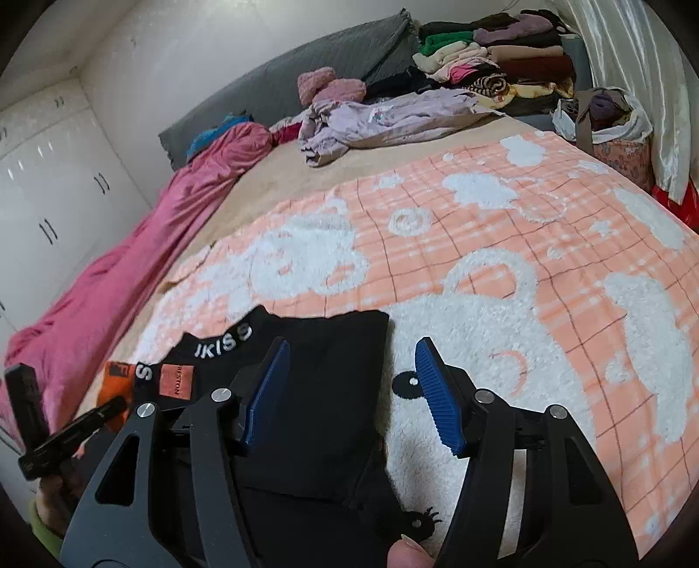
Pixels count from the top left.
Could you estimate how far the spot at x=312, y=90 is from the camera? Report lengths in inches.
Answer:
52.8 in
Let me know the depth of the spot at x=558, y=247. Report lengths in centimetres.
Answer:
22.3 cm
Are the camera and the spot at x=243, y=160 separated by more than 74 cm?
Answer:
yes
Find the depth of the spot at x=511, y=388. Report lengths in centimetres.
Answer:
16.0 cm
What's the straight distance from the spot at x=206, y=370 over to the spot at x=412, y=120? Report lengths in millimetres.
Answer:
717 mm
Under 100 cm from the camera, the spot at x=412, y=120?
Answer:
yes
